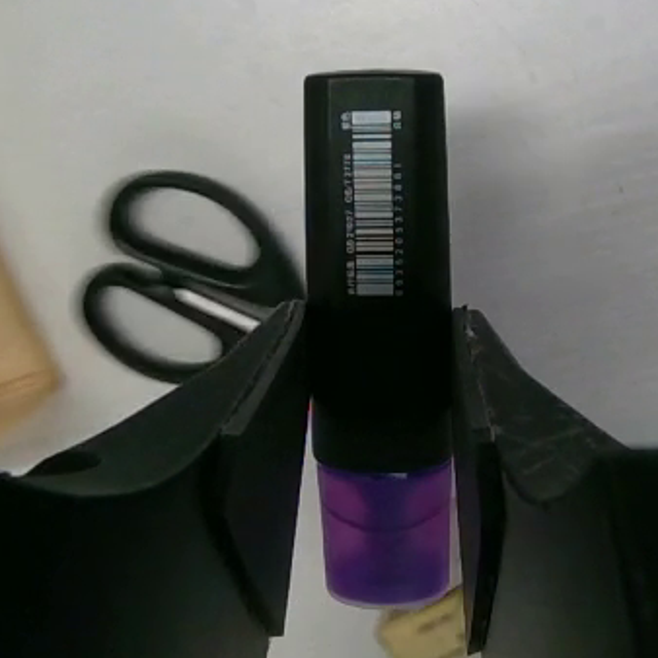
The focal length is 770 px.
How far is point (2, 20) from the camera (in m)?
0.218
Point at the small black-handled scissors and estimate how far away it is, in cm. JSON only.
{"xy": [222, 298], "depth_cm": 22.6}
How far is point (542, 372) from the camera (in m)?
0.227
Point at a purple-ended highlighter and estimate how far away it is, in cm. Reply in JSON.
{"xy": [374, 125], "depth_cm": 12.9}
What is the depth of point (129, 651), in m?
0.066
